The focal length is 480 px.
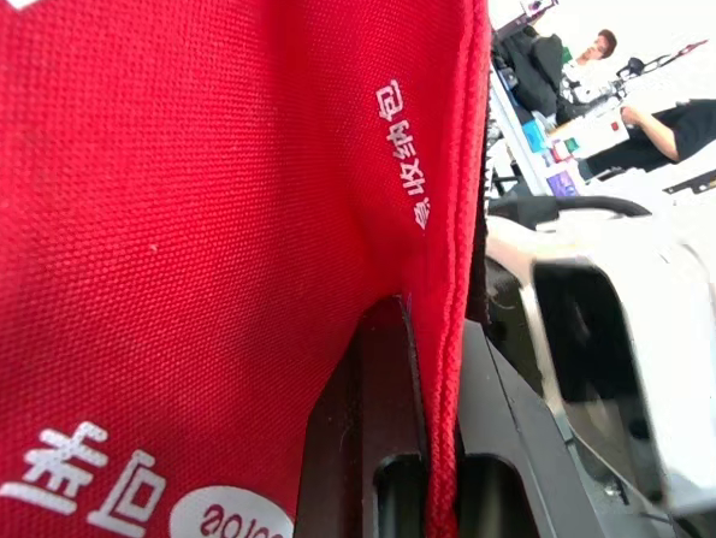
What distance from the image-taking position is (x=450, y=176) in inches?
2.44

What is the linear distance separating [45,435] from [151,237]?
0.106 feet

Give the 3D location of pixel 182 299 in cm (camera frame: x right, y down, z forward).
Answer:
(-3.0, 0.5, 8.0)

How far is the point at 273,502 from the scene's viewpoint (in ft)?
0.312

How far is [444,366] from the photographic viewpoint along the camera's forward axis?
2.55 inches

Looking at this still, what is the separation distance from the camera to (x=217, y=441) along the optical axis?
0.088 m

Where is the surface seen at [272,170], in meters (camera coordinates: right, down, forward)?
(-0.016, -0.018, 0.089)

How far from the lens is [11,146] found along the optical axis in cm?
6.3

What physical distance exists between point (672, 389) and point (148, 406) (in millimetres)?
83

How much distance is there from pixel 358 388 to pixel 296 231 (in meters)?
0.037

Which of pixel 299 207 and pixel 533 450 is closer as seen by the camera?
pixel 533 450

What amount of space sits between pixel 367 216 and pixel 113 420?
0.186 feet

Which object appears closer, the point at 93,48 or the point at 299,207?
the point at 93,48

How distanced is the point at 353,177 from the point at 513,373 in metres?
0.047

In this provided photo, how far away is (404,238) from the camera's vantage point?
0.289 feet

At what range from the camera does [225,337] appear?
0.087m

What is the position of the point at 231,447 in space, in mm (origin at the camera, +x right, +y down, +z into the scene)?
(-24, 34, 90)

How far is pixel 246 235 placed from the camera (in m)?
0.086

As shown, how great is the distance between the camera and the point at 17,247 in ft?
0.208

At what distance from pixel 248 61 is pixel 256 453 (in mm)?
74
